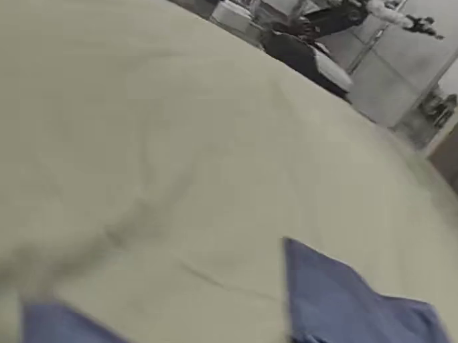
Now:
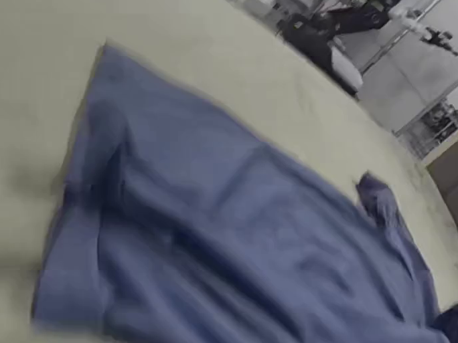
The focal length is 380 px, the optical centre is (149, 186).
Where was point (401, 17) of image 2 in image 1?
[380, 9]
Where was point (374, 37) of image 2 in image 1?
[356, 34]
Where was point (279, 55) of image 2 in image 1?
[256, 63]
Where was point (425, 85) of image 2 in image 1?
[415, 74]
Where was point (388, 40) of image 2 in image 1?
[370, 35]
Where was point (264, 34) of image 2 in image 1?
[244, 47]
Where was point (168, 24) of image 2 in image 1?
[123, 42]
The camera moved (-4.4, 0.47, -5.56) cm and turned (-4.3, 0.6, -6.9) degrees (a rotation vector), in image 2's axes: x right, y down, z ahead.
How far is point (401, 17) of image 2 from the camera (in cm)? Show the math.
Match in image 1: (380, 9)
Lens distortion: too large to triangulate
Estimated depth ~ 201.6 cm
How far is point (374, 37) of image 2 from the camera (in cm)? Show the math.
Match in image 1: (356, 34)
Lens distortion: too large to triangulate
Estimated depth ~ 325.8 cm
